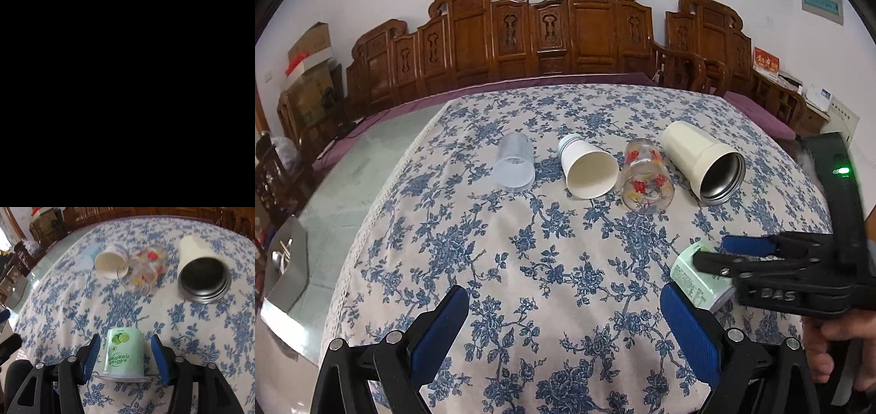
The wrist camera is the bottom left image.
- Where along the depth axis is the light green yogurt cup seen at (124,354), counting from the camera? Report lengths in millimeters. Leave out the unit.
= 113
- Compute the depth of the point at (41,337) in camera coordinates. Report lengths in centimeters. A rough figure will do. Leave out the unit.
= 22
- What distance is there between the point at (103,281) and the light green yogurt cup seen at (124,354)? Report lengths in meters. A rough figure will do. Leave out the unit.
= 0.19
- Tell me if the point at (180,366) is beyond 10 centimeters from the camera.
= No
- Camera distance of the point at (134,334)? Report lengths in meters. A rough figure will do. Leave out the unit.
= 0.13
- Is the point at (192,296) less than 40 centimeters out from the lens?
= Yes
